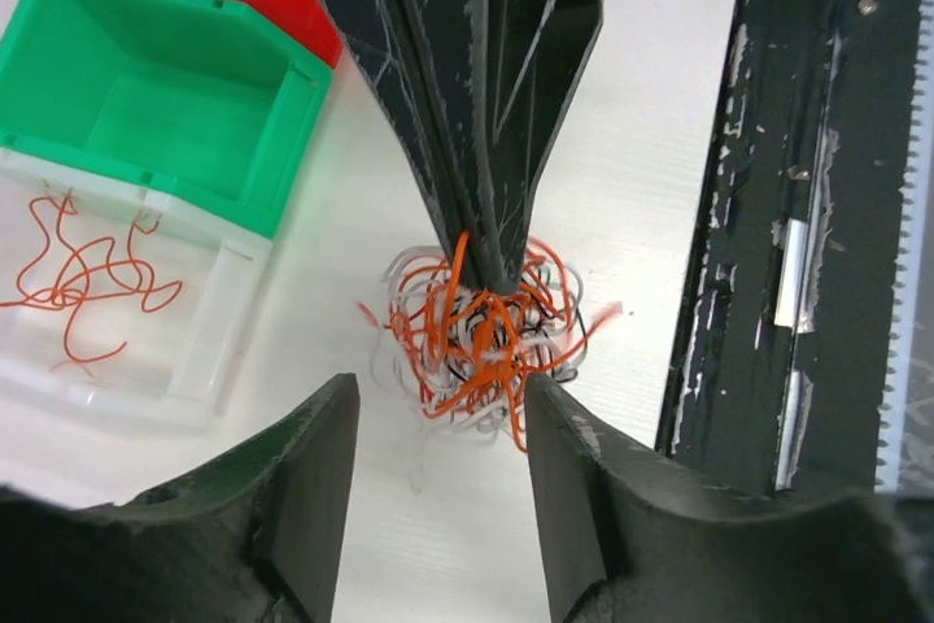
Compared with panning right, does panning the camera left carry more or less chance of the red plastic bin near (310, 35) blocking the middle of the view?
More.
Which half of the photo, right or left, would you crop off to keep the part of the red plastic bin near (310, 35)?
Right.
